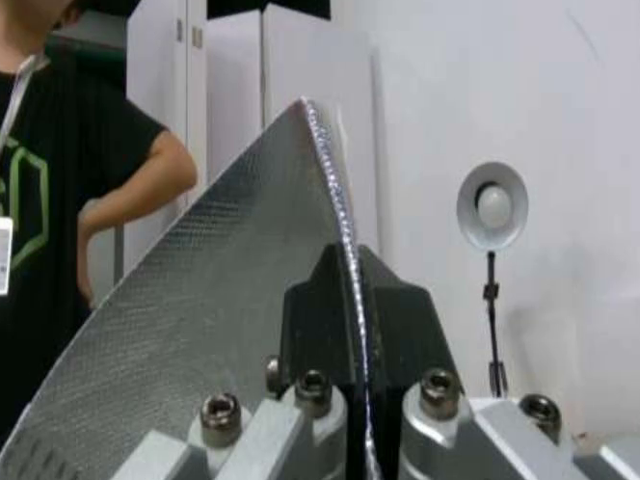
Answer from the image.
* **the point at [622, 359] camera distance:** 85.7 cm
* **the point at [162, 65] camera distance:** 132.0 cm
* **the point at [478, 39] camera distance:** 128.8 cm
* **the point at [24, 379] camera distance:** 79.2 cm
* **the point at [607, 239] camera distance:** 93.6 cm
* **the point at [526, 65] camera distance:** 113.9 cm
